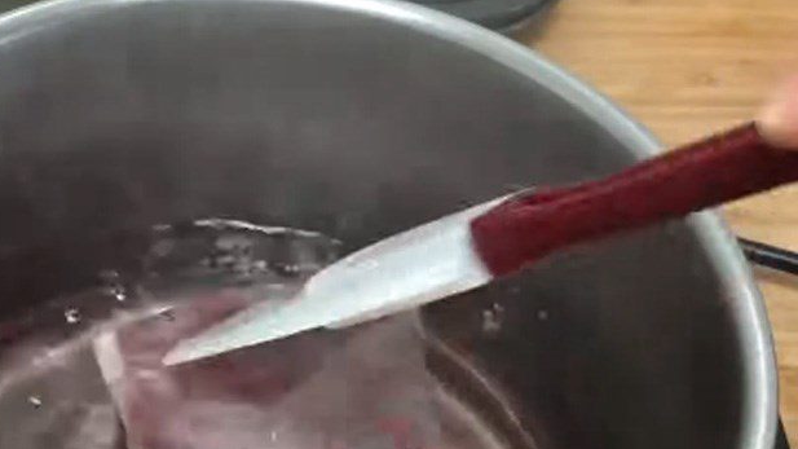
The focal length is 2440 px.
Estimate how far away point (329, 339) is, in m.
0.57
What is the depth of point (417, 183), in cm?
56.6
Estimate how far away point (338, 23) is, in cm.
53.2
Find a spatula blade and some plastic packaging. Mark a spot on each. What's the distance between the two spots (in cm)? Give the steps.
Spatula blade: pixel (357, 287), depth ≈ 50.0 cm
Plastic packaging: pixel (283, 443), depth ≈ 55.3 cm
Gap in the image plane ≈ 3.7 cm
Depth gap = 55.3 − 50.0 = 5.3 cm
Total distance = √(gap in the image plane² + depth gap²) = √(3.7² + 5.3²) = 6.5 cm
